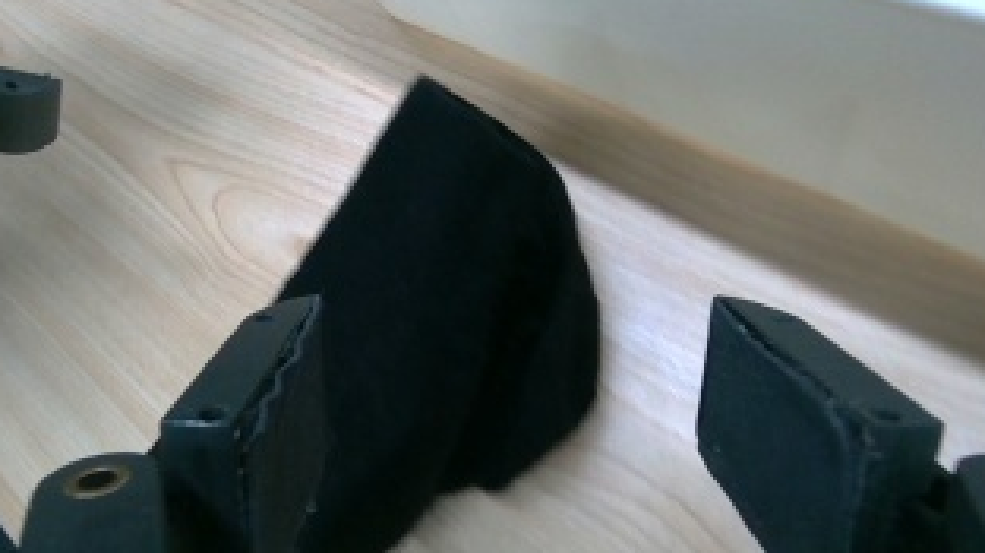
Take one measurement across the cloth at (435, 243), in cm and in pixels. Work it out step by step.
Physical size ≈ 12.1 cm
Edges: (428, 80), (447, 493)
Apparent size = √((447 − 428)² + (493 − 80)²) = 413 px
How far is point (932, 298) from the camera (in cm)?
15.5
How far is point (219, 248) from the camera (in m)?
0.229
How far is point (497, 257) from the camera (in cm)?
18.4
